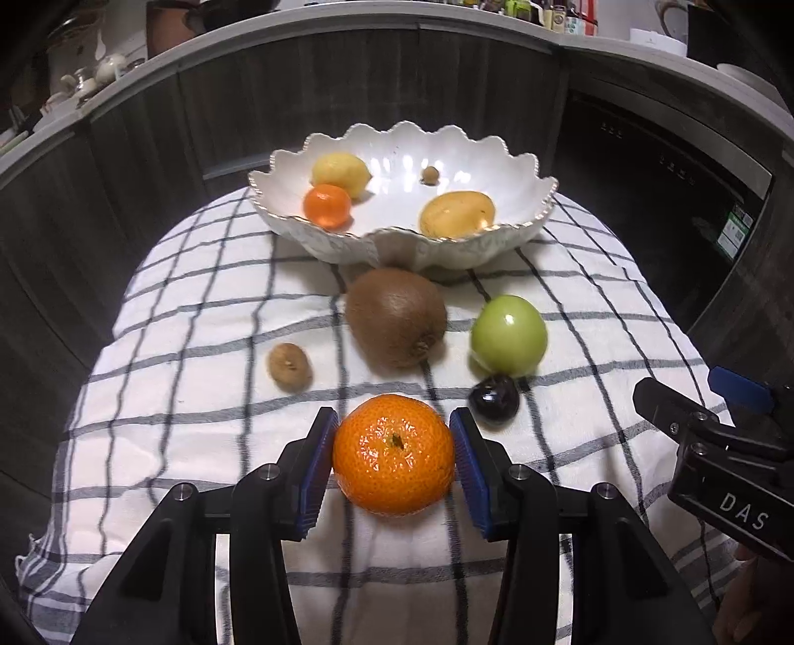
distance from the small mandarin @ <392, 446> to the checked cloth @ <180, 399> is roughly 16.0 centimetres
Relative to the camera, the shiny green fruit @ <508, 332> sits at a depth of 15.5 centimetres.
Of the checked cloth @ <180, 399> and the smooth yellow oblong fruit @ <459, 214>, the one nearer the lens is the checked cloth.
The range from the camera to the small mandarin @ <392, 446> is 9.4 centimetres.
The fuzzy brown kiwi @ <395, 312> is roughly 5.4 centimetres across.
